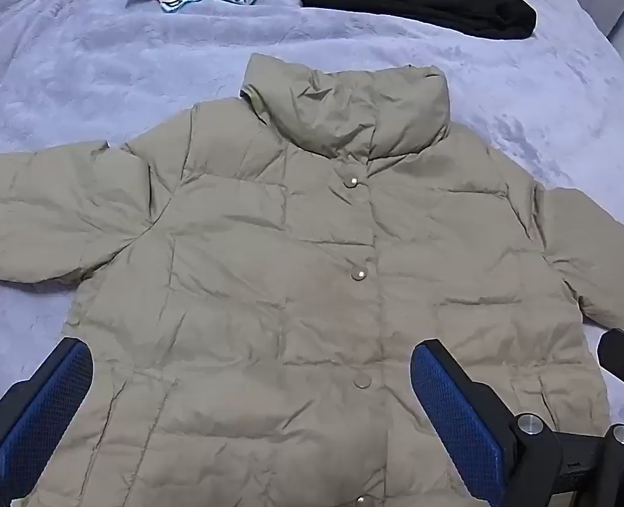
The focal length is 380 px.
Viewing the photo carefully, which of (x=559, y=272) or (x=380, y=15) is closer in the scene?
(x=559, y=272)

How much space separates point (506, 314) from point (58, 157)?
47.5 cm

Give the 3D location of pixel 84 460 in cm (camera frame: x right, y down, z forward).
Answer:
(-16.3, 16.2, 22.3)

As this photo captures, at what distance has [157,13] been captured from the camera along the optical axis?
1.522 feet

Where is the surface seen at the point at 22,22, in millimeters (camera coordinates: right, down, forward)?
(-490, -405, 439)

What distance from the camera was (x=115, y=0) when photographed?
47.9cm

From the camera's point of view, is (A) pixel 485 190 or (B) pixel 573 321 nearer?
(B) pixel 573 321

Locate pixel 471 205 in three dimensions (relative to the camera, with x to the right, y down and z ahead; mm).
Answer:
(168, -48, 378)

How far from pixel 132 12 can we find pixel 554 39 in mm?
817

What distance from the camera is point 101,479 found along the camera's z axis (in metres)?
0.22

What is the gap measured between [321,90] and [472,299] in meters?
0.25

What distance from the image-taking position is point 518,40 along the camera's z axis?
57.3 cm

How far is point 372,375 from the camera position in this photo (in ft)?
0.98

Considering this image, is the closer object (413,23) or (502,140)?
(502,140)

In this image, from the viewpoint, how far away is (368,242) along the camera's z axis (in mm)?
359

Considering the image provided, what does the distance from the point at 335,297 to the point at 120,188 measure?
0.22m

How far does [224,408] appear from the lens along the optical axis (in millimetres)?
258

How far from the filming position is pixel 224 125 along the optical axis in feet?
1.19

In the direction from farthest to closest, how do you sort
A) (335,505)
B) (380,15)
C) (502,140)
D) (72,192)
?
(380,15)
(502,140)
(72,192)
(335,505)

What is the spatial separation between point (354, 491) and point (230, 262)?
8.44 inches

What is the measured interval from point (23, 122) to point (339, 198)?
407mm

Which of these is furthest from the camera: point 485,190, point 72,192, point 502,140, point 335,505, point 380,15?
point 380,15

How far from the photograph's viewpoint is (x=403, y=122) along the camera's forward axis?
377 millimetres
